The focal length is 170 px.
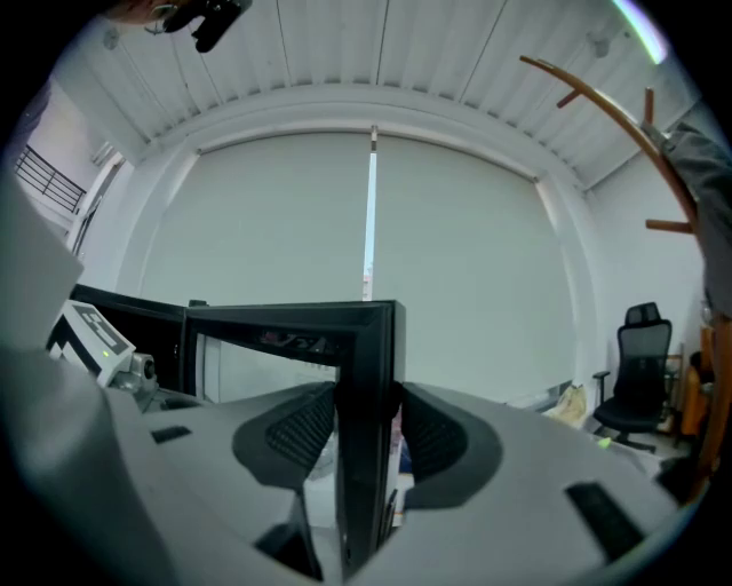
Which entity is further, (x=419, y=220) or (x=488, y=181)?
(x=488, y=181)

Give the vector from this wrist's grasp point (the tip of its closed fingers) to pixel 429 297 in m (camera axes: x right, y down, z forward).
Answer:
(0.333, -0.039, 0.757)

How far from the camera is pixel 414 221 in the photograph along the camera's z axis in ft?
3.12

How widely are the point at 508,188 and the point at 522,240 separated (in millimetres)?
551

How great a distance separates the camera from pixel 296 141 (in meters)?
1.06

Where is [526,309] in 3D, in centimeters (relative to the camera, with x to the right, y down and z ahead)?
(105.2, 10.1, 89.2)

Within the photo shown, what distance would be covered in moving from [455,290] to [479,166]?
123.0 centimetres

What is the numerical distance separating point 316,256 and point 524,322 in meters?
1.33

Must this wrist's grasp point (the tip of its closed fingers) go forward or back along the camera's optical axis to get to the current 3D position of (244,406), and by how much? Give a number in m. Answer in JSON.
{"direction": "back", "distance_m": 0.045}

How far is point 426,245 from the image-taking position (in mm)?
923

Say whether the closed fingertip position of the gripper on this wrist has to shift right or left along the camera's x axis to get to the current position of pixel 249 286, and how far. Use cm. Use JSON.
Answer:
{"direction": "left", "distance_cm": 61.4}

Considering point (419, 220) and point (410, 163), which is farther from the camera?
point (410, 163)

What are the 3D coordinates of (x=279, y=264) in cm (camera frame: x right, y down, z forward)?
(-46.0, -15.5, 84.8)

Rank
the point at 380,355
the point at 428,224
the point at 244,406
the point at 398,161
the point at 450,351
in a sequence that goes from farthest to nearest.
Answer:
the point at 398,161, the point at 428,224, the point at 450,351, the point at 380,355, the point at 244,406

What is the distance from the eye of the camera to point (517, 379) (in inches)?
31.31

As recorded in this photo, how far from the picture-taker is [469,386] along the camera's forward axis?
0.78 m

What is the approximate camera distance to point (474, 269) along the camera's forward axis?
0.92 m

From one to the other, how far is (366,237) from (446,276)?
48.7 centimetres

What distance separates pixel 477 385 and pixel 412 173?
4.573ft

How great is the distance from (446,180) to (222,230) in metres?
1.56

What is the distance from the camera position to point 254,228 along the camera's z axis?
0.88 metres

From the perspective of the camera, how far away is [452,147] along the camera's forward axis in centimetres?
114.8

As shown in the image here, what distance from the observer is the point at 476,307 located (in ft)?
2.85

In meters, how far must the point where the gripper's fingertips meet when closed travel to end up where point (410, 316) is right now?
0.77

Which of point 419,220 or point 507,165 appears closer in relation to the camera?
point 419,220

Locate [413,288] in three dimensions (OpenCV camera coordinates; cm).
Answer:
(24.0, -2.7, 86.7)

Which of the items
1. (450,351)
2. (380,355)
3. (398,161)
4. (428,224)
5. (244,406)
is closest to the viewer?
(244,406)
